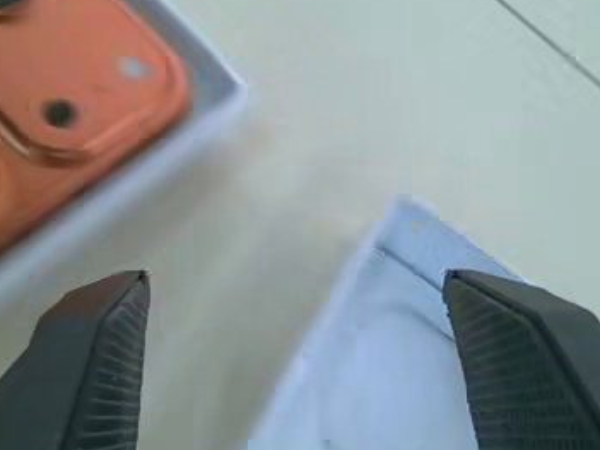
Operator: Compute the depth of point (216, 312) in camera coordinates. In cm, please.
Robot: Looks like 16.8 cm.
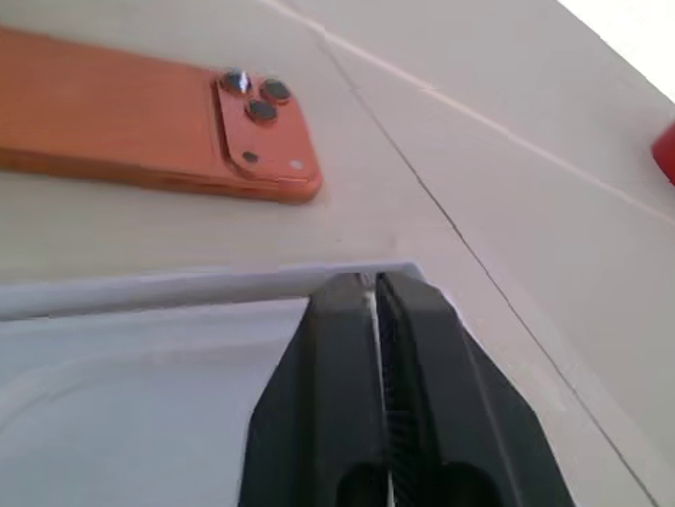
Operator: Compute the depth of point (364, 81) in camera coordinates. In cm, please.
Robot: Looks like 35.2 cm.
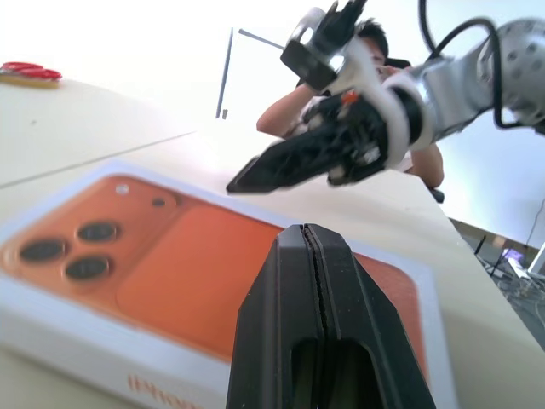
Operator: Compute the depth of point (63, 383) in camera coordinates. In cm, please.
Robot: Looks like 13.0 cm.
